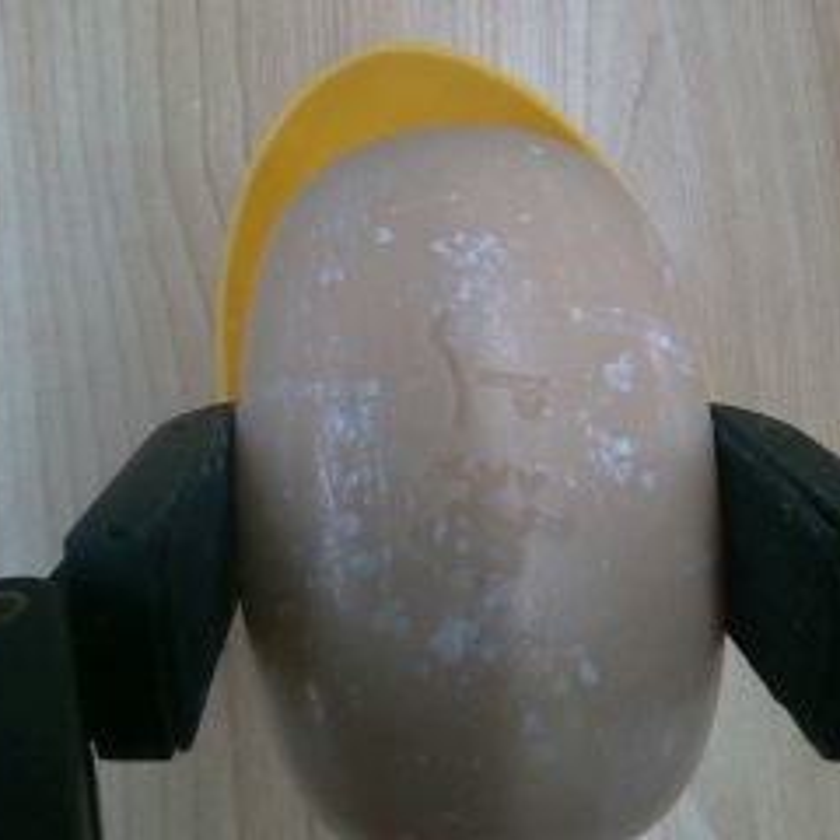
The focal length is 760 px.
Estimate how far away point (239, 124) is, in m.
0.175
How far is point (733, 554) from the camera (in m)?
0.085
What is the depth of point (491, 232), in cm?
8.2
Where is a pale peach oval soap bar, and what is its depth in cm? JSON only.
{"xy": [477, 505], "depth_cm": 7.2}
